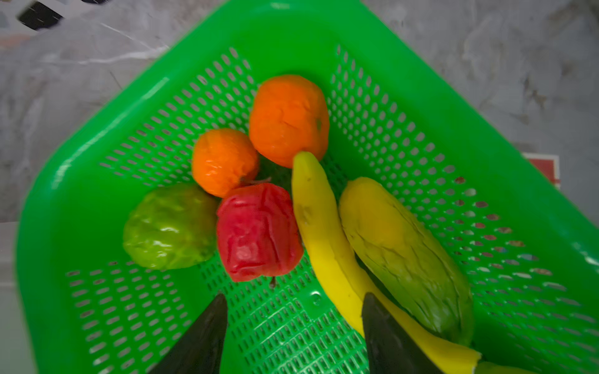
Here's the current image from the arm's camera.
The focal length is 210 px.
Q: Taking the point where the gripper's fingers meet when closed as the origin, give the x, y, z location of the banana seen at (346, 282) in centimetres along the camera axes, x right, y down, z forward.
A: (3.7, 1.4, 5.5)
